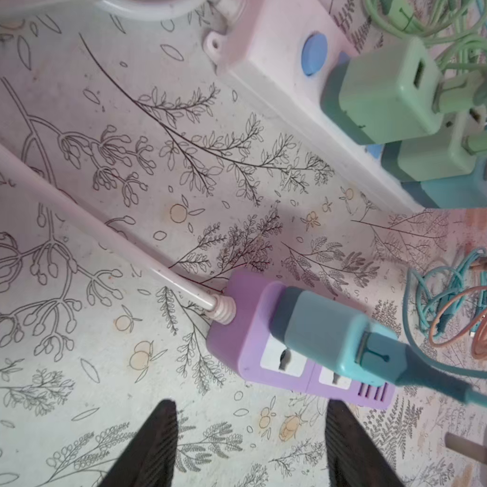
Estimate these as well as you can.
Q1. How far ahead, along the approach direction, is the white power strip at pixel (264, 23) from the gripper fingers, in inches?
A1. 4.0

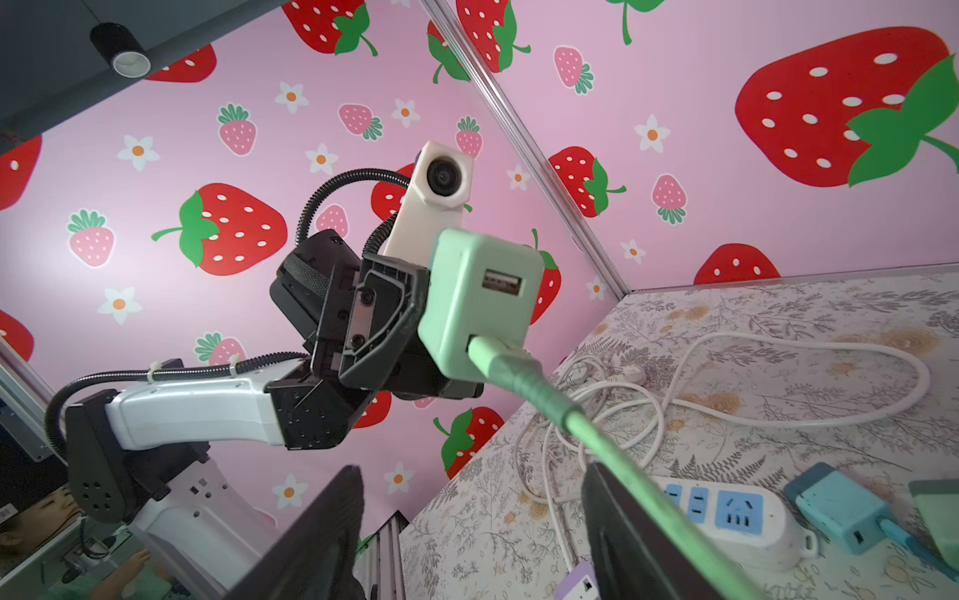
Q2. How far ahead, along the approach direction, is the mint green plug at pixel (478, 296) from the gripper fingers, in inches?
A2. 1.2

